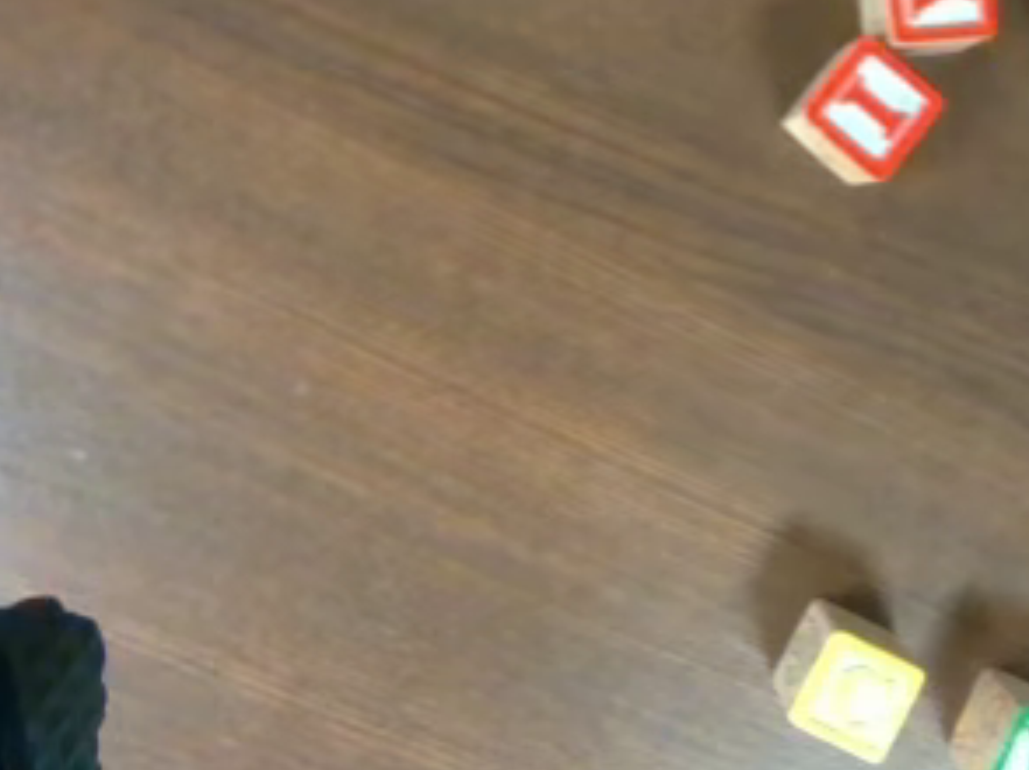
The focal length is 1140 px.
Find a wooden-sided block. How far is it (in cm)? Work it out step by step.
Pixel: (845, 673)
Edges: (818, 737), (874, 624)
Span in the image = √((874 - 818)² + (737 - 624)²) = 126 px
Physical span ≈ 3.5 cm
Distance = focal length × physical span / span in the image = 1140 × 3.5 / 126 = 31.7 cm
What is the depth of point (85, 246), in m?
0.334
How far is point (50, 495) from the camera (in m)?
0.335
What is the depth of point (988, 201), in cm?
35.1
